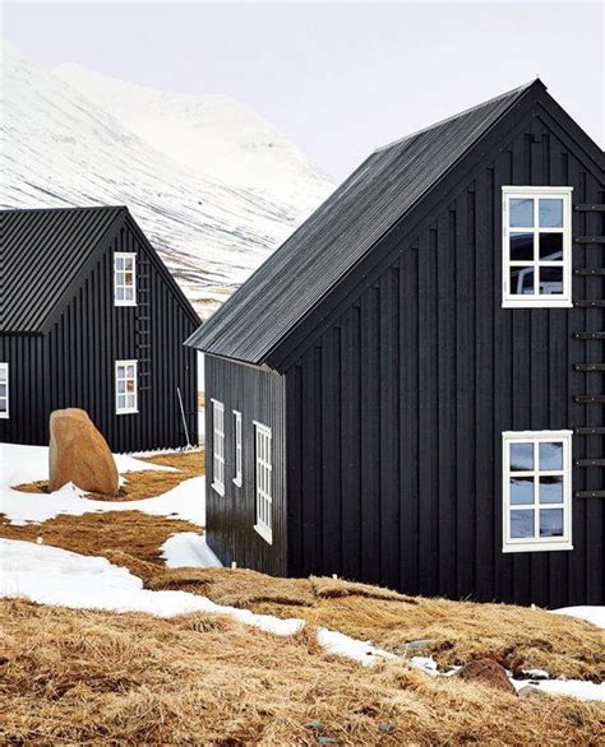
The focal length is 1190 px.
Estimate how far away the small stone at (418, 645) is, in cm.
1032.0
